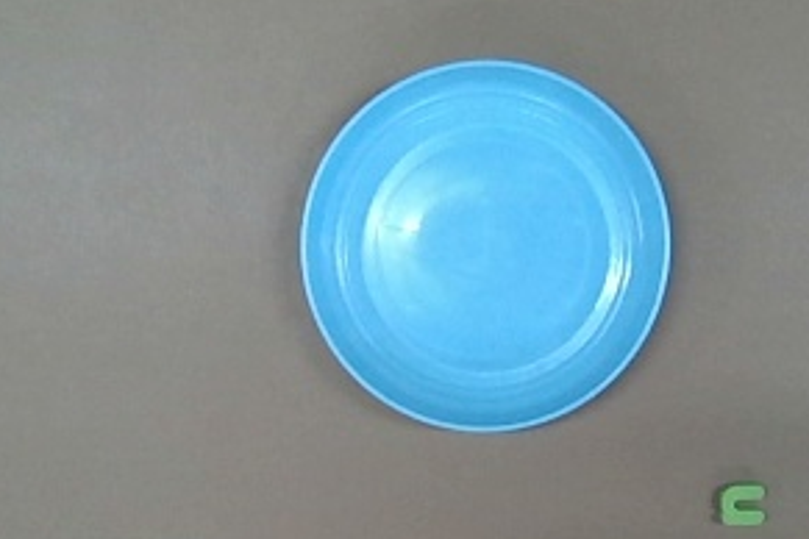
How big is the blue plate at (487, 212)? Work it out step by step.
Actual size: about 19.8 cm
Edges: (485, 62), (485, 429)
Apparent size = 429 - 62 = 367 px
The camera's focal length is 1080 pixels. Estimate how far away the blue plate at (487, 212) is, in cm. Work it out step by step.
Distance = focal length * actual size / apparent size = 1080 * 19.8 / 367 = 58.3 cm
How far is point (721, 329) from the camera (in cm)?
61.1
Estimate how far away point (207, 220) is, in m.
0.610
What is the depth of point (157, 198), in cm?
60.9
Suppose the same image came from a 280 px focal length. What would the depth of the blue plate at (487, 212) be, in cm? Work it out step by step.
Distance = focal length * actual size / apparent size = 280 * 19.8 / 367 = 15.1 cm
